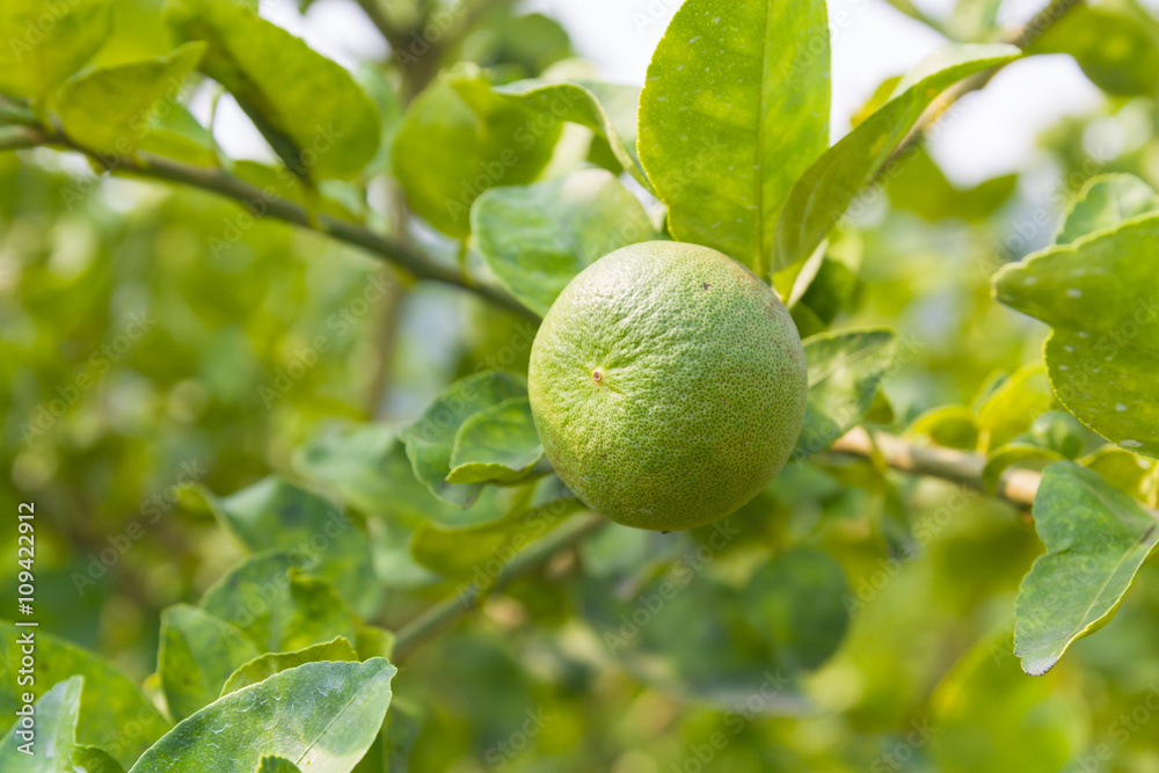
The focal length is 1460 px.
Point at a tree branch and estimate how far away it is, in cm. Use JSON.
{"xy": [291, 213], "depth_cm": 35.2}
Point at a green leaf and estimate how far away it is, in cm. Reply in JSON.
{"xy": [870, 148], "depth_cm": 26.2}
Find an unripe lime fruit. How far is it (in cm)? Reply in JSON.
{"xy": [668, 385], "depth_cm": 25.4}
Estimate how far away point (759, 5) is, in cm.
25.7
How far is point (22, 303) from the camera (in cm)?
52.7
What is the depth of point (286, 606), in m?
0.302
